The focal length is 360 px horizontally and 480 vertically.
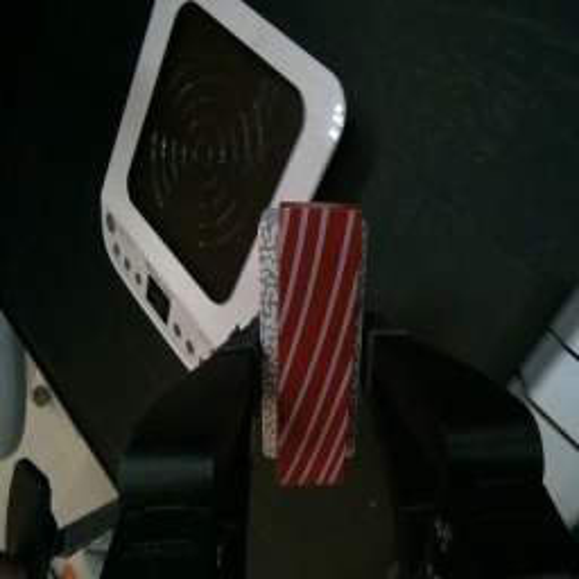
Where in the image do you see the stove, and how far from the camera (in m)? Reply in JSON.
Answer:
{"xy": [222, 177], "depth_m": 0.242}

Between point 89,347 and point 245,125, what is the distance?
25.5 cm

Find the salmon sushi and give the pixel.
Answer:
(315,340)

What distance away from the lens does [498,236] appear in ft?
0.60

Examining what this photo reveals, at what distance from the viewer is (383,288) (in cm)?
21.3

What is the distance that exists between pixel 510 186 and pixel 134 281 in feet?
0.87

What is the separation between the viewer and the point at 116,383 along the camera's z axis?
0.34 meters

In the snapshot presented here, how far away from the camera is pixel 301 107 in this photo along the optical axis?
0.21m

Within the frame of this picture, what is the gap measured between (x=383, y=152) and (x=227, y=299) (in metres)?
0.12

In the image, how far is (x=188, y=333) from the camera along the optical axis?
259 mm

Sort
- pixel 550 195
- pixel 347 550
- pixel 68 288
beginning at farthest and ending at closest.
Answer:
pixel 68 288 > pixel 347 550 > pixel 550 195

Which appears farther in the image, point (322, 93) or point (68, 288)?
point (68, 288)

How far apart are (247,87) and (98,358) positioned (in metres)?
0.26

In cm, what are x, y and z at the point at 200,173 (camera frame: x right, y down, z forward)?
(-6.5, -6.1, 25.1)

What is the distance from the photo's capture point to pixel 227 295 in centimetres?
24.2

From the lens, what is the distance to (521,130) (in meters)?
0.18

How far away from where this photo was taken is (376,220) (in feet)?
0.70

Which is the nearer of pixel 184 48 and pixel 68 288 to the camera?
pixel 184 48

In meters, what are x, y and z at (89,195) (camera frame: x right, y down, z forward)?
(-0.201, -0.069, 0.350)
